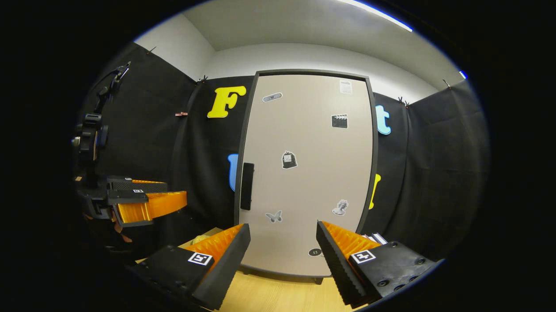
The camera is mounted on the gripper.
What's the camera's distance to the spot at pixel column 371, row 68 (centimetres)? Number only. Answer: 92.2
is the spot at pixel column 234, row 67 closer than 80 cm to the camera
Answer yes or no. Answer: no
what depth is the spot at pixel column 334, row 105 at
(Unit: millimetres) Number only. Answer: 336
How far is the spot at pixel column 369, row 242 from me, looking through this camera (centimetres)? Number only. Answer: 7.1
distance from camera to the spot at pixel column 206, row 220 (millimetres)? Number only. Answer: 856
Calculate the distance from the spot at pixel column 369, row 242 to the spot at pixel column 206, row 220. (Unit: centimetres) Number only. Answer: 109.3
